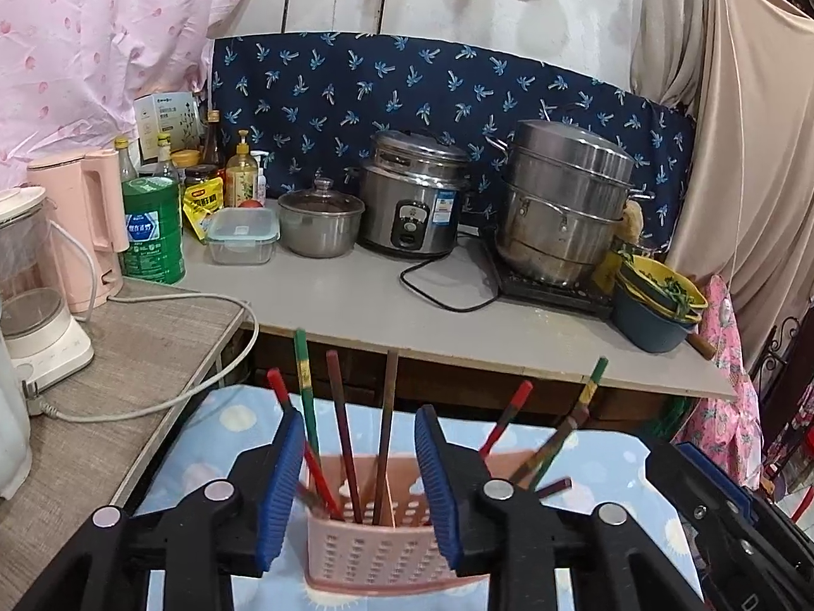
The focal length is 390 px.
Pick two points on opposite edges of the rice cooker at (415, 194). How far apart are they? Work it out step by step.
Actual size ≈ 22.2 cm
Edge pixels: (361, 188), (462, 201)
Apparent size = √((462 - 361)² + (201 - 188)²) = 102 px
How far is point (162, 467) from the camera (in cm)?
38.5
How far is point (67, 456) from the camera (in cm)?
30.0
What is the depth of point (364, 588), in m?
0.29
